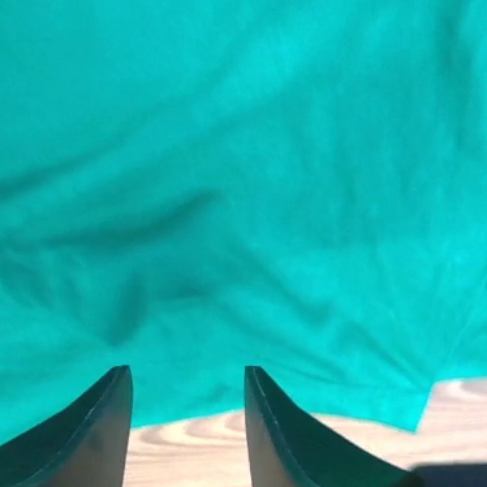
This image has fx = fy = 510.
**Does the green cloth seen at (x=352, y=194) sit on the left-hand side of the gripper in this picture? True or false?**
False

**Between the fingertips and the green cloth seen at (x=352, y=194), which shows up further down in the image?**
The fingertips

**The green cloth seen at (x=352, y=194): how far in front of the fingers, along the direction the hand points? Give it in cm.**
Roughly 6.7cm

